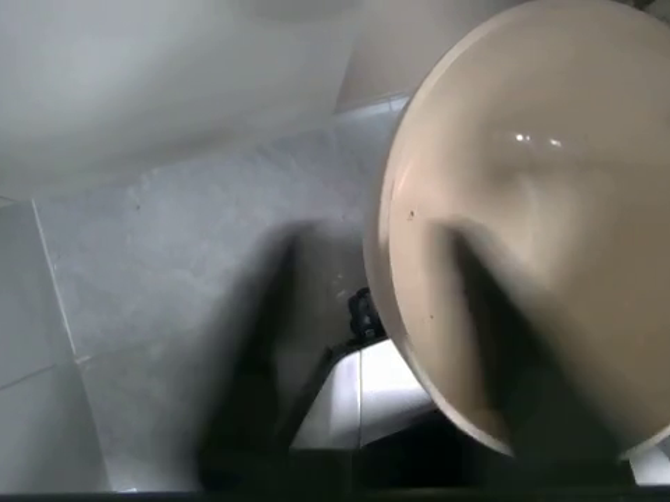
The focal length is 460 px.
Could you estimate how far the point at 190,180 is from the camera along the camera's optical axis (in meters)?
0.676

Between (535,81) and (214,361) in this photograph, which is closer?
(535,81)

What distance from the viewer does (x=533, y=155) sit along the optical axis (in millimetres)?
166

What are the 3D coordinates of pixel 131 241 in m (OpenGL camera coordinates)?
(-0.301, 0.013, -0.672)

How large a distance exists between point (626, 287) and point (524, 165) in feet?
0.189

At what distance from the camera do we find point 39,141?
1.207 ft

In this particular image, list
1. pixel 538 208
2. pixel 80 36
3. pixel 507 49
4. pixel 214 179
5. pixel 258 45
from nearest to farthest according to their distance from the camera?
pixel 507 49 → pixel 538 208 → pixel 80 36 → pixel 258 45 → pixel 214 179

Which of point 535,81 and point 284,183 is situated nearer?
point 535,81

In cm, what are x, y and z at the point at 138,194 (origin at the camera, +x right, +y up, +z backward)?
(-28.9, 8.3, -67.0)

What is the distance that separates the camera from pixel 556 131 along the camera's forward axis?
0.527ft

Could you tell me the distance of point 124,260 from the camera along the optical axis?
2.205 feet

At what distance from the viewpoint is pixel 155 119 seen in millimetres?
402

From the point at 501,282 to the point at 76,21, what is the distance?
254 millimetres

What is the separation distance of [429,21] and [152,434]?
683mm

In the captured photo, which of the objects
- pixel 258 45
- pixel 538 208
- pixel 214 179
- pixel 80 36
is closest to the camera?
pixel 538 208

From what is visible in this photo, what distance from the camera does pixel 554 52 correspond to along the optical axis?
13.8 centimetres

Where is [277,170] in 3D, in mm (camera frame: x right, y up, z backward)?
(-89, 122, -693)

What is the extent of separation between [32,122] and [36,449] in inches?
16.10

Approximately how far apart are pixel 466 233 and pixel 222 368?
0.614 meters

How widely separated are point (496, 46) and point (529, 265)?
0.082 m

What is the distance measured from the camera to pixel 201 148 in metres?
0.523

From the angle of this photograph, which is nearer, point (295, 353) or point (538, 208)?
point (538, 208)

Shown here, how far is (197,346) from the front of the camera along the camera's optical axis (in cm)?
69.8
